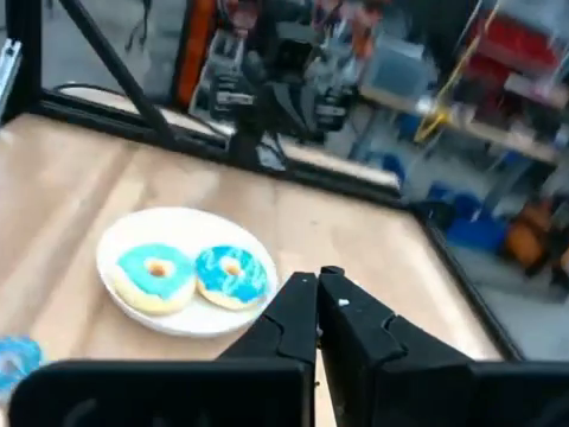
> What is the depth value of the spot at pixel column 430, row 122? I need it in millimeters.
2174
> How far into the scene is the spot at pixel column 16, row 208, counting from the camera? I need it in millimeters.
424
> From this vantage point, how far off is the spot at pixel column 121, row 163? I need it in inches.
22.5
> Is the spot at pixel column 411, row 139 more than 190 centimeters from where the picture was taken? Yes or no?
yes
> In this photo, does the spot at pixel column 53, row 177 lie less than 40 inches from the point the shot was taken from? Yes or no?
yes
